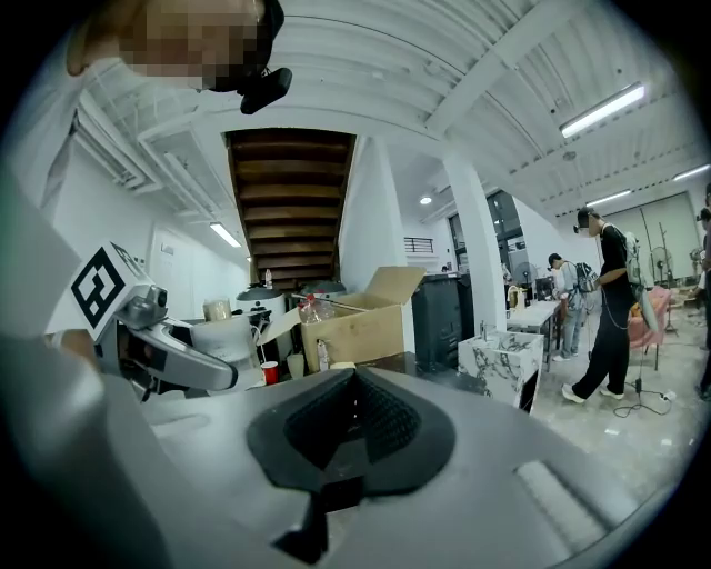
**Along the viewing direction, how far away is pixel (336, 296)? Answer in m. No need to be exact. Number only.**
1.8

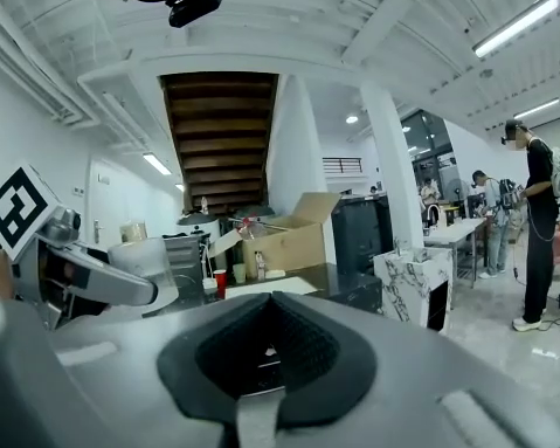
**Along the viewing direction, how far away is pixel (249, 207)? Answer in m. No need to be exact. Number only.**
2.2

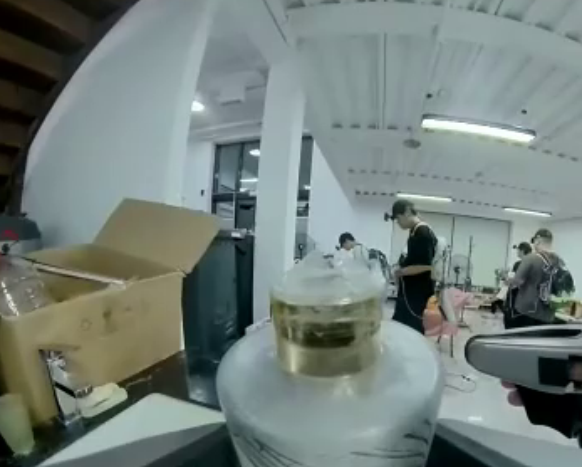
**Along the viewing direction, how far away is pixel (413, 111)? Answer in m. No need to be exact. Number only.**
2.8

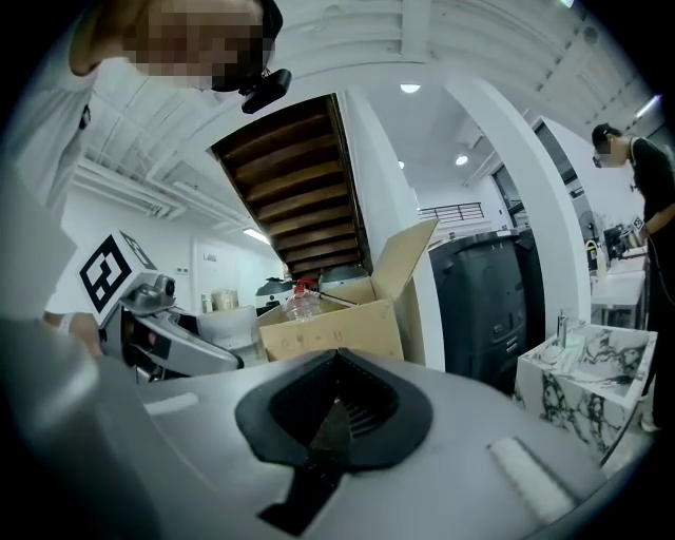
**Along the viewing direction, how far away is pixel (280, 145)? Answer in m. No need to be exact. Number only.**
1.3

